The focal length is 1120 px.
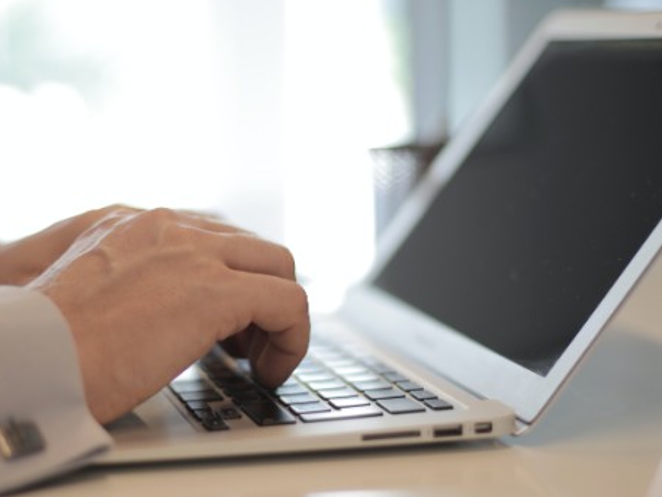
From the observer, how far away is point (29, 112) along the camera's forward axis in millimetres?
4670

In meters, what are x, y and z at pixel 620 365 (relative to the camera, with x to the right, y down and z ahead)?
(0.21, 0.09, 0.84)

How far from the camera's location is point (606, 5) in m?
4.34

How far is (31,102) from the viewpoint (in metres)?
4.65

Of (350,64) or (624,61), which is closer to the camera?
(624,61)

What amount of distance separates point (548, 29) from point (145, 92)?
3.84 m

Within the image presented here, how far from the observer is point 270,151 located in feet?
15.7

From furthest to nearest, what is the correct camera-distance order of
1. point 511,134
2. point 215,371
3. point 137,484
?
point 511,134
point 215,371
point 137,484

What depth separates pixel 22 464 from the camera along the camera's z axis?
522 millimetres

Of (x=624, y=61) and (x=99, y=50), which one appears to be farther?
(x=99, y=50)

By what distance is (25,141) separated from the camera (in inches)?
183

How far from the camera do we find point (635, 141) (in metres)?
0.73

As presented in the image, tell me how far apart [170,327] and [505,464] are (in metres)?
0.19

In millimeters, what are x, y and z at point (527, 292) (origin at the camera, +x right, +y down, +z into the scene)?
(127, 29, 734)

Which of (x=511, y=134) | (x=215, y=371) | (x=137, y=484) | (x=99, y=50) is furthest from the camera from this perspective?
(x=99, y=50)

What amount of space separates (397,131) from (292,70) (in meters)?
0.55

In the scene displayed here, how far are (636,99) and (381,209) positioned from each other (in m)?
0.57

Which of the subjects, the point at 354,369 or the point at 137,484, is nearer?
the point at 137,484

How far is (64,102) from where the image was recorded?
4.65 meters

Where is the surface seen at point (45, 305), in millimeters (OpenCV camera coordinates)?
(-142, 29, 552)

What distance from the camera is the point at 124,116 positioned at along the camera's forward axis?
4.68 m

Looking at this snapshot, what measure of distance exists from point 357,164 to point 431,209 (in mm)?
3916

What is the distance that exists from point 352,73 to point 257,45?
45 cm
